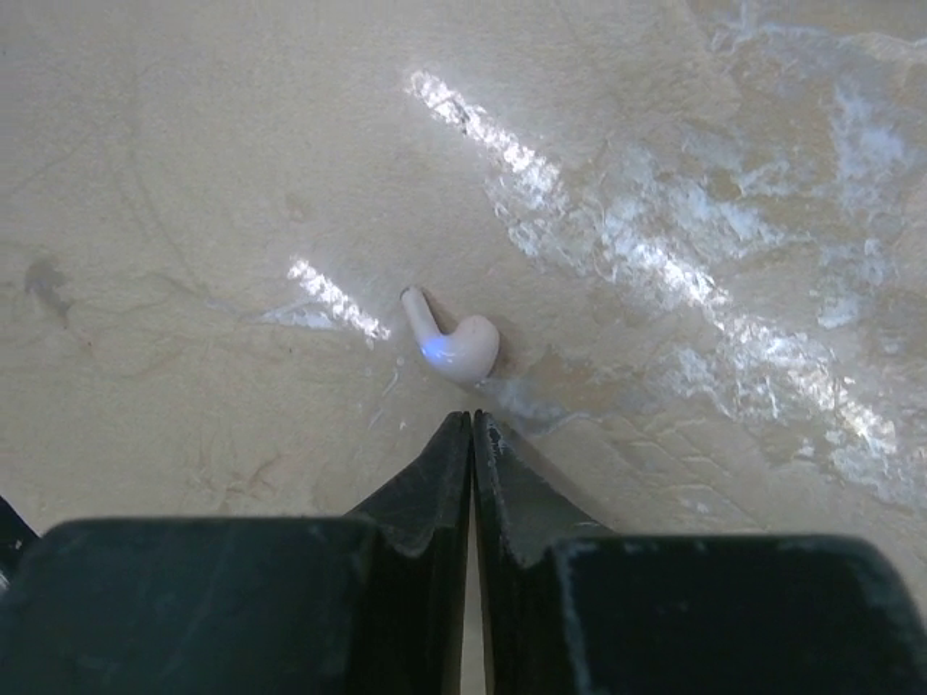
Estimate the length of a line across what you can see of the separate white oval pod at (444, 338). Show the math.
Actual size ≈ 2.5 cm
Endpoints: (410, 323), (494, 360)
Size in pixels = sqrt((494 - 410)^2 + (360 - 323)^2) = 92 px
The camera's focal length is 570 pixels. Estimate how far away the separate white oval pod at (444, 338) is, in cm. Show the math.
Distance from the camera = focal length * actual size / size in pixels = 570 * 2.5 / 92 = 15.5 cm
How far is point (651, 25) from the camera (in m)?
0.139
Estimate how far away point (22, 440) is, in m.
0.190
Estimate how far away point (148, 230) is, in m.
0.176
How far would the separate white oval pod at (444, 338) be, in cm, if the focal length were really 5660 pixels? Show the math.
Distance from the camera = focal length * actual size / size in pixels = 5660 * 2.5 / 92 = 153.8 cm
